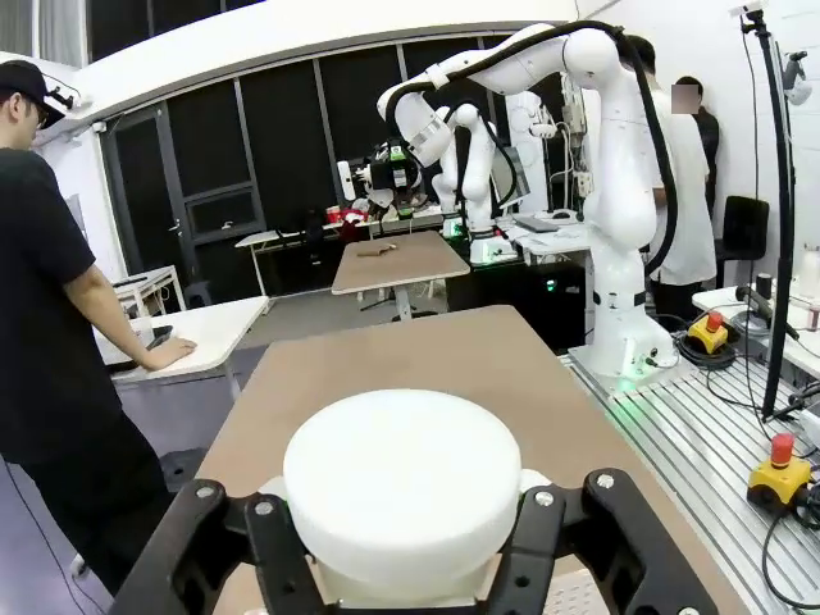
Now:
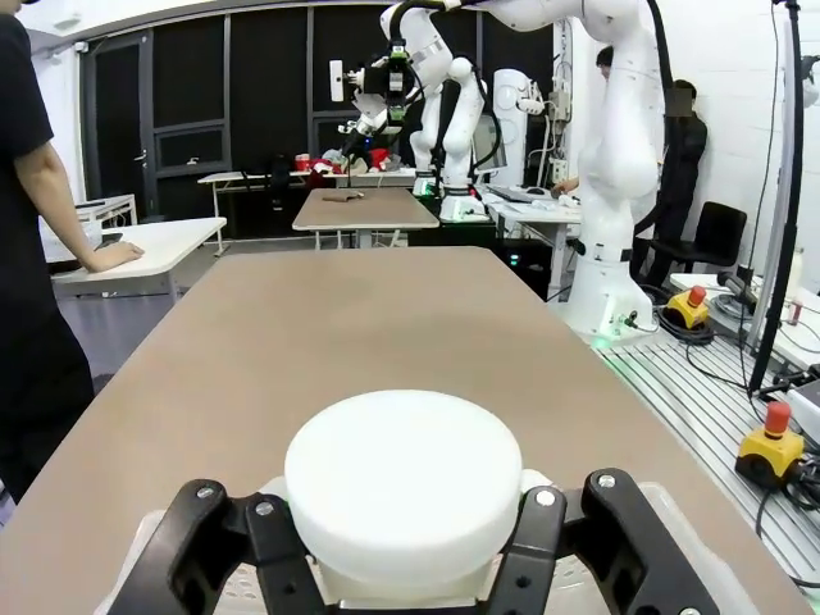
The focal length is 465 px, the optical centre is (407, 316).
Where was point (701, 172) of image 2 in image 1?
[719, 167]
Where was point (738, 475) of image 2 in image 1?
[749, 504]
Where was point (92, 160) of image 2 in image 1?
[128, 235]
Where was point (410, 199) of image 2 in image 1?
[440, 243]
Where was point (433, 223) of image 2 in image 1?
[464, 270]
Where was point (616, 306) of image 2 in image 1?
[636, 348]
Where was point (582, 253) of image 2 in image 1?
[598, 302]
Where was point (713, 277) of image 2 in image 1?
[732, 292]
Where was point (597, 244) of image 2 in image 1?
[610, 293]
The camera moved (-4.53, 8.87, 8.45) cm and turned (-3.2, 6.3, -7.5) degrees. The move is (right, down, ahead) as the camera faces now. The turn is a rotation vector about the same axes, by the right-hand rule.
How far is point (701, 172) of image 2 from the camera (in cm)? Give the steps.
Same point in image 1: (719, 167)
Lens distortion: too large to triangulate
Depth by eye ≈ 259.8 cm
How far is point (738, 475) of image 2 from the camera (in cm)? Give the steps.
Same point in image 1: (749, 504)
Lens distortion: too large to triangulate
Depth by eye ≈ 49.8 cm
